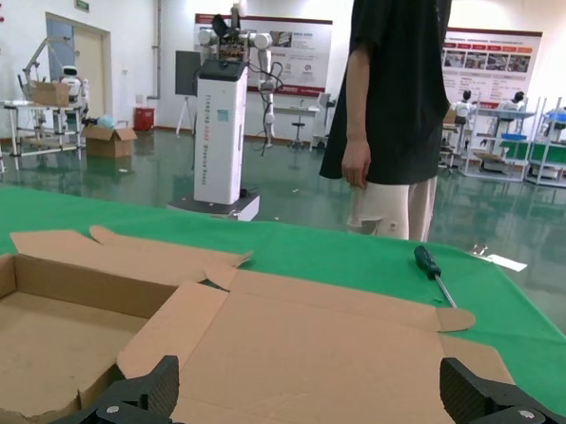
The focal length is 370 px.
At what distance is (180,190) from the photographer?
12.565 ft

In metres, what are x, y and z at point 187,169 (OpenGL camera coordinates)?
(-1.202, 0.535, -4.703)

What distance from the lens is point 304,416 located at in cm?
27.2

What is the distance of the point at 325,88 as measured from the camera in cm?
649.7

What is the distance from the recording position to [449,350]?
0.360 m

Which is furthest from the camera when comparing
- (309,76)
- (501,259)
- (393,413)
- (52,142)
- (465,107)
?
(309,76)

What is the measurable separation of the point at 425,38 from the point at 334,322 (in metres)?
0.906

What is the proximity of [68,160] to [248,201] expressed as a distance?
313.8 cm

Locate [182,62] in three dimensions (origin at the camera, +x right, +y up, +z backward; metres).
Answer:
(-1.712, 2.544, -6.282)

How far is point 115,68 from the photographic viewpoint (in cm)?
632.8

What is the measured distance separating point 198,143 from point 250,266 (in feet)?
6.720

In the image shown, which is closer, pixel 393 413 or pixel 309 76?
pixel 393 413

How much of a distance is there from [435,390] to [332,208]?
11.371 ft

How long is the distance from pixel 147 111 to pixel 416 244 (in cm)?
695.3

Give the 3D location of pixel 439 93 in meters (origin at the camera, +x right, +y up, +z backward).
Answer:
(0.443, 0.337, -1.055)

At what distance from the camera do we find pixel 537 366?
16.54 inches

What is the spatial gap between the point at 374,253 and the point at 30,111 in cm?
568.8

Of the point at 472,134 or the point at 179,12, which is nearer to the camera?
the point at 472,134

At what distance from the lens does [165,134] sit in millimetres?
7106

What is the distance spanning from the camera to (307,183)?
14.973 feet

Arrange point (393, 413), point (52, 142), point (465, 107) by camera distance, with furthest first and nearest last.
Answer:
point (465, 107), point (52, 142), point (393, 413)

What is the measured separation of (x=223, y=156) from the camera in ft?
8.303

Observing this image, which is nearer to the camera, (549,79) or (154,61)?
(549,79)
